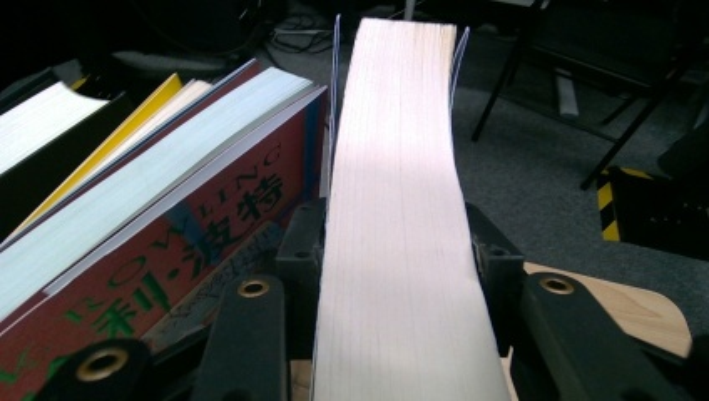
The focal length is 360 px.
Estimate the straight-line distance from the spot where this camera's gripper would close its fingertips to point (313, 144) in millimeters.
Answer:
64

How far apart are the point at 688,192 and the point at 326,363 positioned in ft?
4.584

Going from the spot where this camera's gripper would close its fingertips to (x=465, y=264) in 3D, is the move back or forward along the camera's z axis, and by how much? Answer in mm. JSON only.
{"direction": "back", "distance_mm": 35}

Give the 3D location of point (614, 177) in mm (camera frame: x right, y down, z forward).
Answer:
(947, -82, 1311)

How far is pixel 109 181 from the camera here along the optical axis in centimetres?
11.5

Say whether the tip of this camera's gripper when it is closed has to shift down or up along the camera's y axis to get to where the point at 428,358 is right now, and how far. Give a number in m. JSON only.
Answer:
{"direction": "down", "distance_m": 0.022}

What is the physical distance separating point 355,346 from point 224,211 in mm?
88

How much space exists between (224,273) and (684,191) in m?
1.365

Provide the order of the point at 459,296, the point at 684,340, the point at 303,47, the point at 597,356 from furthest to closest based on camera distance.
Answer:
the point at 303,47 → the point at 684,340 → the point at 459,296 → the point at 597,356

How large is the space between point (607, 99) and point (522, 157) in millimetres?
597

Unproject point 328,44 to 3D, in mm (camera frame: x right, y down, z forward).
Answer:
(-120, -742, 1720)

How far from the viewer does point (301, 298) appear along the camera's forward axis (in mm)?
73

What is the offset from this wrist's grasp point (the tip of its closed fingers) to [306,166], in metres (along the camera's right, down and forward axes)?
(-0.031, -0.022, 0.057)

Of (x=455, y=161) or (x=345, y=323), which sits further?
(x=455, y=161)

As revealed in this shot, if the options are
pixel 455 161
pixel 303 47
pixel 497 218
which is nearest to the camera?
pixel 497 218

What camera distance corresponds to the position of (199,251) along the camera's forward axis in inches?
5.45

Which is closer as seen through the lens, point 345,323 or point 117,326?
point 345,323

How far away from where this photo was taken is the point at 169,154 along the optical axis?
122 millimetres

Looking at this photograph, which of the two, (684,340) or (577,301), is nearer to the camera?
(577,301)

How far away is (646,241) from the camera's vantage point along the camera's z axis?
116.7cm

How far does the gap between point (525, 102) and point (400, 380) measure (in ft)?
5.649

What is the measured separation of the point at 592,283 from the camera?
14.58 inches

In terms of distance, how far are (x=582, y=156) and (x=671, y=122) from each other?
482 millimetres

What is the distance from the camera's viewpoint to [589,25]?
3.661 feet

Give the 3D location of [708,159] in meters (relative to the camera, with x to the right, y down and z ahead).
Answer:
(0.949, -0.110, 0.970)

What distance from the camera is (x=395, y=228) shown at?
8.4 cm

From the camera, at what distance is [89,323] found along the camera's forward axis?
110 mm
